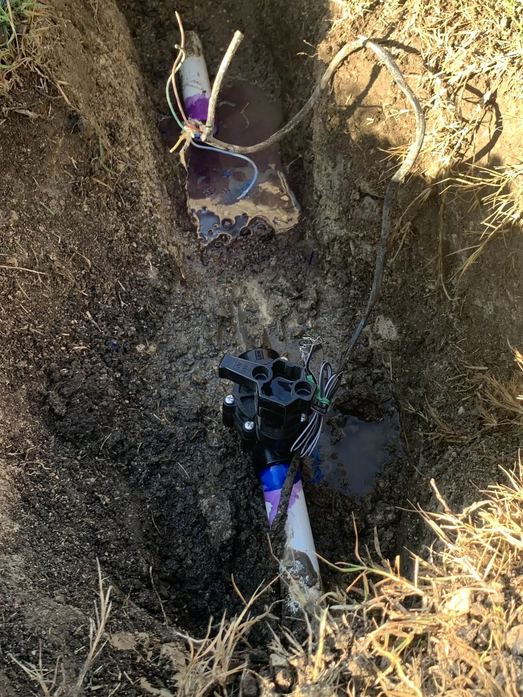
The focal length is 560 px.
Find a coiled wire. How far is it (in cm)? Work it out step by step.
Location: (324, 399)
Edge pixels: (305, 456), (327, 363)
Span in the image = √((327 − 305)² + (456 − 363)²) = 96 px
True span ≈ 11.1 cm
Distance = focal length × true span / span in the image = 560 × 11.1 / 96 = 64.8 cm
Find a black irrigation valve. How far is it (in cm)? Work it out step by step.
Location: (265, 403)
Edge pixels: (256, 348), (277, 460)
Span in the image = √((277 − 256)² + (460 − 348)²) = 114 px
True span ≈ 12.5 cm
Distance = focal length × true span / span in the image = 560 × 12.5 / 114 = 61.4 cm
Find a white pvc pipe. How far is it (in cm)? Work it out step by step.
Location: (294, 538)
Edge pixels: (277, 464), (307, 605)
Span in the image = √((307 − 277)² + (605 − 464)²) = 144 px
True span ≈ 15.9 cm
Distance = focal length × true span / span in the image = 560 × 15.9 / 144 = 61.8 cm
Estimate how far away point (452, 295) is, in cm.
70.8
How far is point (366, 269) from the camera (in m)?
0.78
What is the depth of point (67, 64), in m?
0.68
